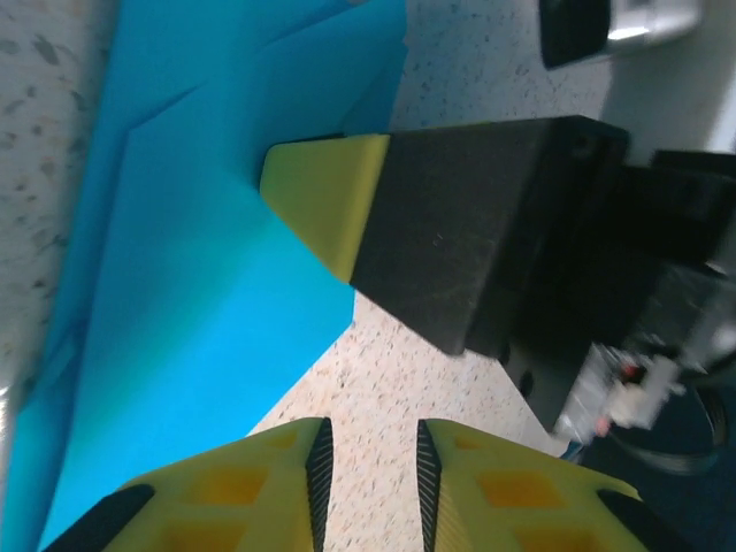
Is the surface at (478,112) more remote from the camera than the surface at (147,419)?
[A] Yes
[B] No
A

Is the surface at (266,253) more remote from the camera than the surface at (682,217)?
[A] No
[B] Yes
B

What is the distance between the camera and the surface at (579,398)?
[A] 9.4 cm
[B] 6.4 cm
A

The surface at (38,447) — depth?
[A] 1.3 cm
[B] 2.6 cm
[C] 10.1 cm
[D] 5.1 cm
C

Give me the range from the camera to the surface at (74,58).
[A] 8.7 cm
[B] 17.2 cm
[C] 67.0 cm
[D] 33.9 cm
A

